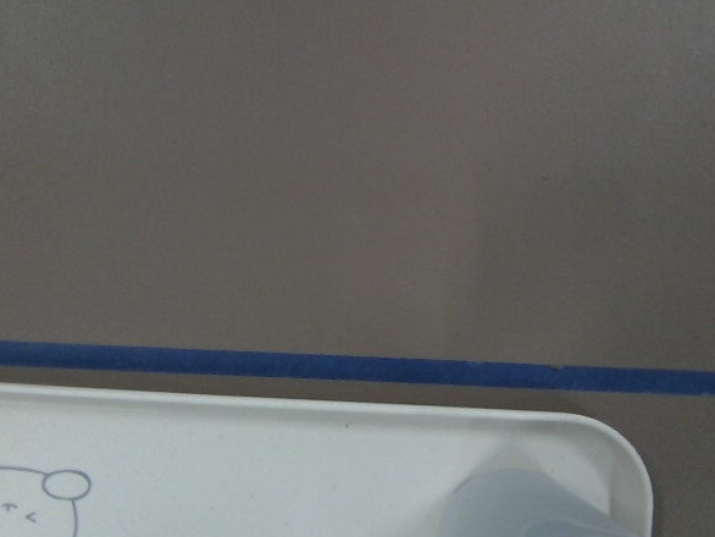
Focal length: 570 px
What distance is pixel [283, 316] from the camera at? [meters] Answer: Roughly 0.227 meters.
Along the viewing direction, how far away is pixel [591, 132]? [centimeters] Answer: 22.6 centimeters, roughly.
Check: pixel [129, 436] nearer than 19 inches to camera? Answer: Yes.
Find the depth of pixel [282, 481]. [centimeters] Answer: It's 22.3 centimeters away.
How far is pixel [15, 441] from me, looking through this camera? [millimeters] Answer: I'd estimate 224 millimeters.
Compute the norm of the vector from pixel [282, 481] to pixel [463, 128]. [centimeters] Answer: I'd say 15.7 centimeters.
